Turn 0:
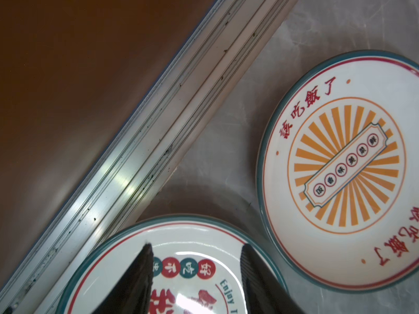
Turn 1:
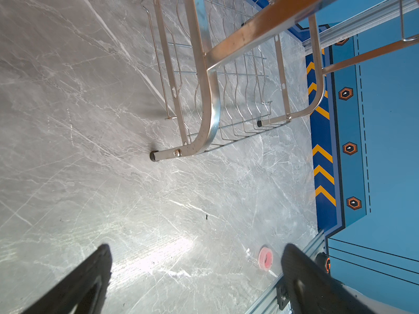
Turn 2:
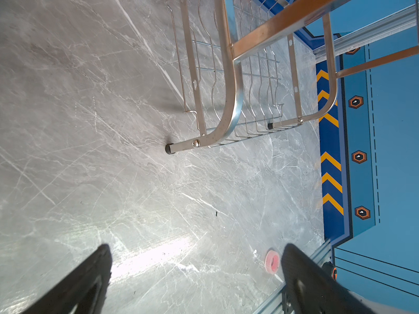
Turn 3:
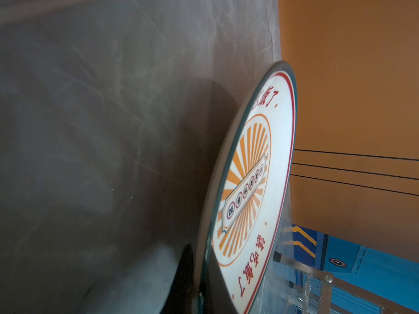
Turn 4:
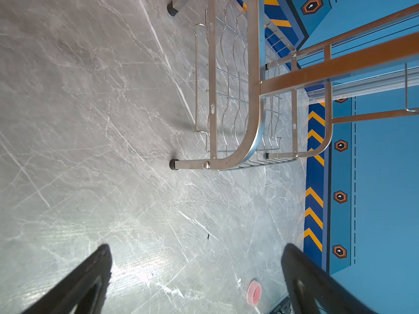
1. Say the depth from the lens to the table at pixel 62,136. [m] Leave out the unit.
0.173
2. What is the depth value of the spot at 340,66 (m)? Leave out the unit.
0.124
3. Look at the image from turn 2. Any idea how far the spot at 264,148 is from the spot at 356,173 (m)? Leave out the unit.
0.500
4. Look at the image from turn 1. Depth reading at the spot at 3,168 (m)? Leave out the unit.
0.160
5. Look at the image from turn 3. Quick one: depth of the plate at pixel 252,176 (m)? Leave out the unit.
0.158
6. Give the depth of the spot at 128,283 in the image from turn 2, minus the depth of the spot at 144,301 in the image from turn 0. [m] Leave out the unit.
0.160
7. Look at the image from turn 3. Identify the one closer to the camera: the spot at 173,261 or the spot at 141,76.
spot at 141,76
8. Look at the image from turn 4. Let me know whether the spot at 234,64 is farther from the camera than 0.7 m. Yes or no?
no
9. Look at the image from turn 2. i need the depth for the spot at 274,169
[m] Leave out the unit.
0.495
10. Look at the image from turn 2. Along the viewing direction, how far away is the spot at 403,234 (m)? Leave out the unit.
0.637
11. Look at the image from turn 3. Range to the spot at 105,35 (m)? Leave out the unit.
0.060
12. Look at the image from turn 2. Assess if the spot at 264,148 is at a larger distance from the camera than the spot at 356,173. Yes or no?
no
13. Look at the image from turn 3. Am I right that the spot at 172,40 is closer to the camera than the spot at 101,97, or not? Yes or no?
no
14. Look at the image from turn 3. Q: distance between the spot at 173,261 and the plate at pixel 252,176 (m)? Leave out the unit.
0.089
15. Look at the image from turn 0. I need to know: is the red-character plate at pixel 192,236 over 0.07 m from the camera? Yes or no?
yes
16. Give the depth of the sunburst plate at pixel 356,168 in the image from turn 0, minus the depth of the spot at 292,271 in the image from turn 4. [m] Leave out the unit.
0.092
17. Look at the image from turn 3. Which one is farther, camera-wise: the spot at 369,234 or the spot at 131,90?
spot at 369,234
